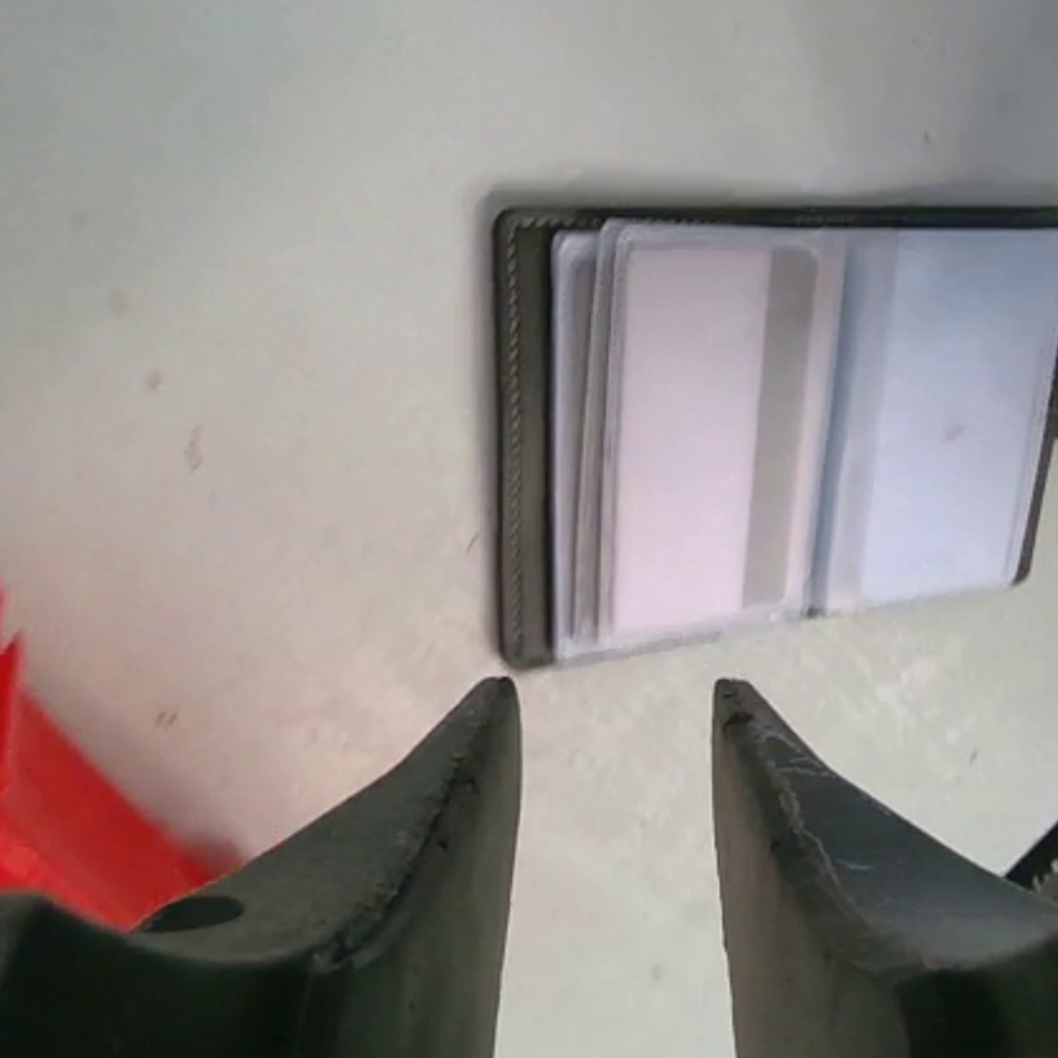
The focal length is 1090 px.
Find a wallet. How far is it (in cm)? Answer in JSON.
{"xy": [778, 367], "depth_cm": 24.9}
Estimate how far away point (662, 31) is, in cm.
22.1
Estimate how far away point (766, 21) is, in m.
0.23
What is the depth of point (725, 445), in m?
0.25
